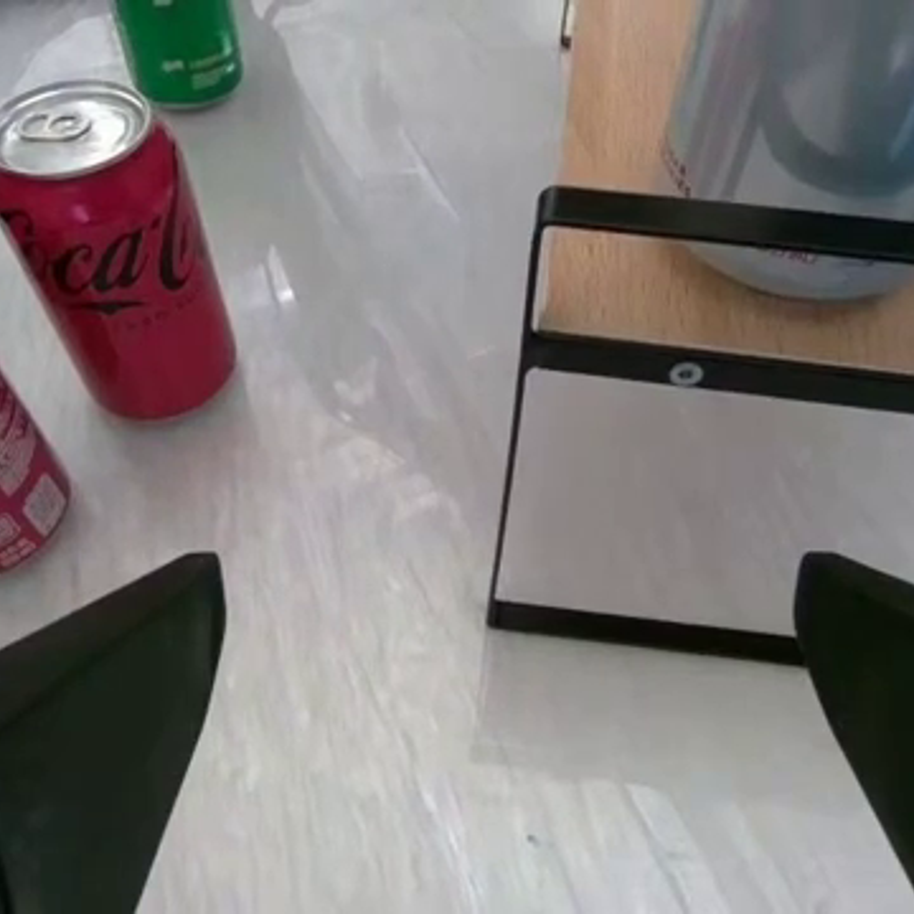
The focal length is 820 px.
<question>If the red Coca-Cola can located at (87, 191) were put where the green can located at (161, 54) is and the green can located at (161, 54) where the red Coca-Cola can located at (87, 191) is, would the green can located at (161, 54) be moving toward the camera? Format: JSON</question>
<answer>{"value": "yes"}</answer>
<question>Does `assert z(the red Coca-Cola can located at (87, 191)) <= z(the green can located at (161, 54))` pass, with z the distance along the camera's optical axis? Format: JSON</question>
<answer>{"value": "yes"}</answer>
